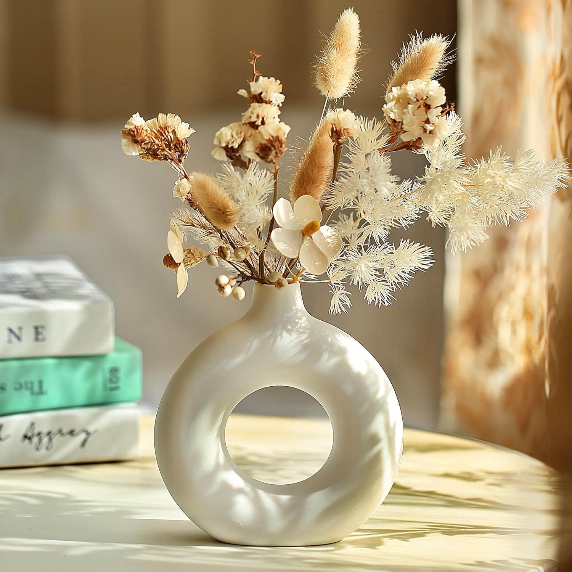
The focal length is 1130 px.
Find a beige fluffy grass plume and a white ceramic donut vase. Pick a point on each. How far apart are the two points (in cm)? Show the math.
Beige fluffy grass plume: pixel (339, 57), depth ≈ 75.3 cm
White ceramic donut vase: pixel (266, 365), depth ≈ 75.8 cm
Gap across the image ≈ 21.1 cm
Depth gap = 75.8 - 75.3 = 0.5 cm
Straight-line distance = √(gap across the image² + depth gap²) = √(21.1² + 0.5²) = 21.1 cm
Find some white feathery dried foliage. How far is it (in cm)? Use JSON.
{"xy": [428, 194], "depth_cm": 74.2}
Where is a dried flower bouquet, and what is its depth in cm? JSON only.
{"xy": [337, 180], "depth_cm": 77.9}
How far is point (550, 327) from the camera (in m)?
1.038
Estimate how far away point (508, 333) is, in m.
1.130
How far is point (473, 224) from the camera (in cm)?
76.2
